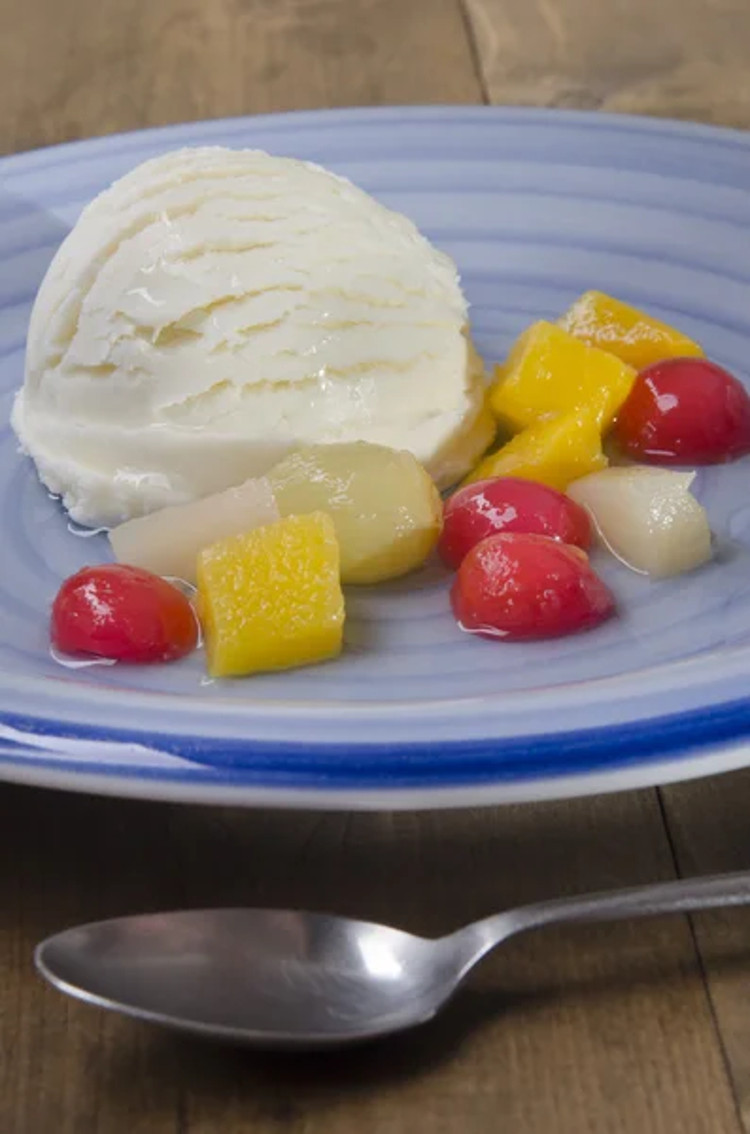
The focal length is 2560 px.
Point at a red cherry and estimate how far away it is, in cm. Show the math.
Location: (528, 588)
Edges: (454, 584), (611, 594)
Apparent size = √((611 - 454)² + (594 - 584)²) = 157 px
True size ≈ 2.0 cm
Distance = focal length × true size / apparent size = 2560 × 2.0 / 157 = 32.6 cm
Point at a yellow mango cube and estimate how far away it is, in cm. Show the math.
Location: (272, 598)
Edges: (218, 675), (327, 516)
Apparent size = √((327 - 218)² + (675 - 516)²) = 193 px
True size ≈ 2.4 cm
Distance = focal length × true size / apparent size = 2560 × 2.4 / 193 = 31.8 cm
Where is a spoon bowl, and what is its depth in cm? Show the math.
Location: (255, 974)
Edges: (36, 962), (452, 985)
Apparent size = √((452 - 36)² + (985 - 962)²) = 417 px
True size ≈ 4.4 cm
Distance = focal length × true size / apparent size = 2560 × 4.4 / 417 = 27.0 cm
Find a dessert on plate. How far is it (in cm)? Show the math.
Location: (240, 337)
Edges: (29, 360), (463, 310)
Apparent size = √((463 - 29)² + (360 - 310)²) = 437 px
True size ≈ 6.2 cm
Distance = focal length × true size / apparent size = 2560 × 6.2 / 437 = 36.3 cm
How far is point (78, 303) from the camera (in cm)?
36.4
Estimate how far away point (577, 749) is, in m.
0.28
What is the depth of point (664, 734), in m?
0.28
